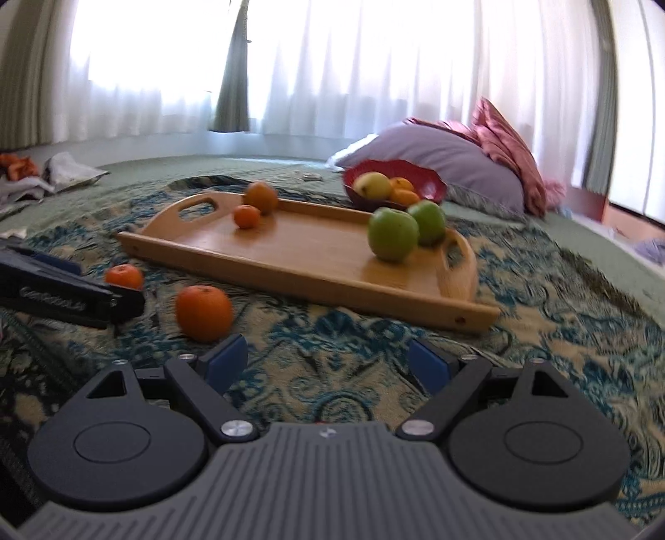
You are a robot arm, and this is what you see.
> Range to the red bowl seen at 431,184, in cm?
62.2 cm
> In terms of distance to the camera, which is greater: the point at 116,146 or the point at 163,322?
the point at 116,146
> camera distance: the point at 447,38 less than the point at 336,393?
no
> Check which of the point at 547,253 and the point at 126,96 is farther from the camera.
the point at 126,96
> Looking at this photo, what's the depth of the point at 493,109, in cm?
100.2 cm
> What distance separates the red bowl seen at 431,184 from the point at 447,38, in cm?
130.4 cm
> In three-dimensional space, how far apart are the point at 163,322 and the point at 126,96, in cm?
138.5 cm
